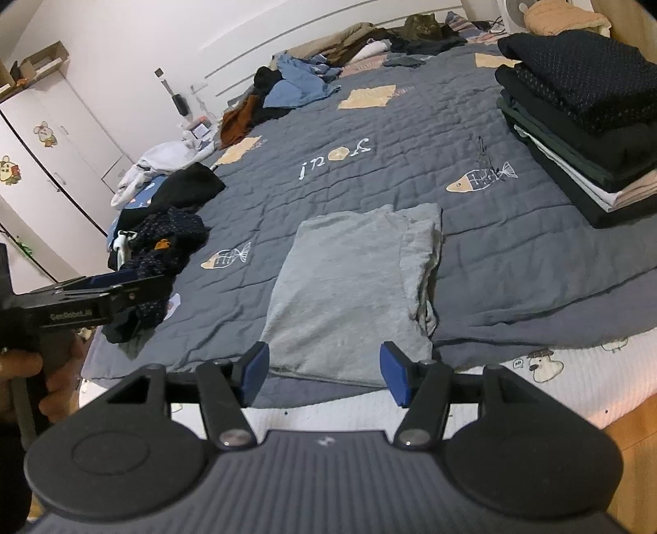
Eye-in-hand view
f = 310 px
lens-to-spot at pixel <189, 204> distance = 890 mm
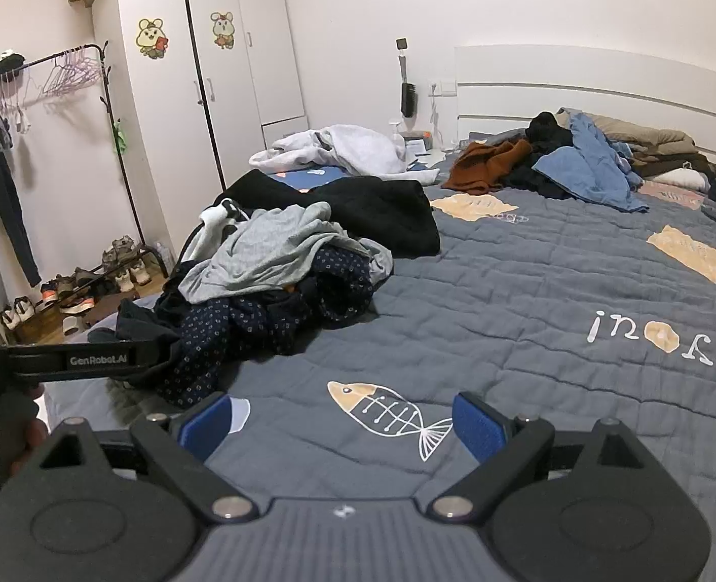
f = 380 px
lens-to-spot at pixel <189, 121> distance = 1739 mm
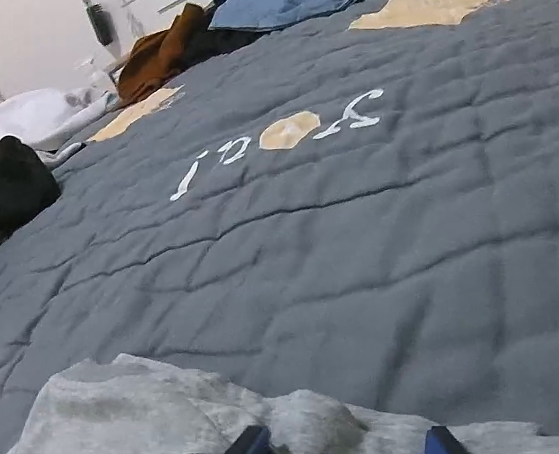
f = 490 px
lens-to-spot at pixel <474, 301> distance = 191 mm
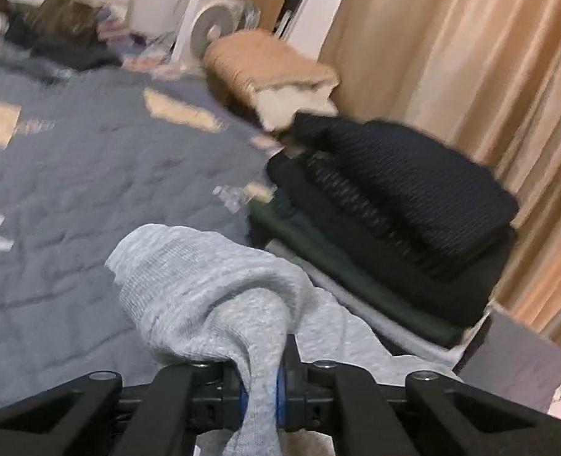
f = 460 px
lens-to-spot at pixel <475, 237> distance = 521 mm
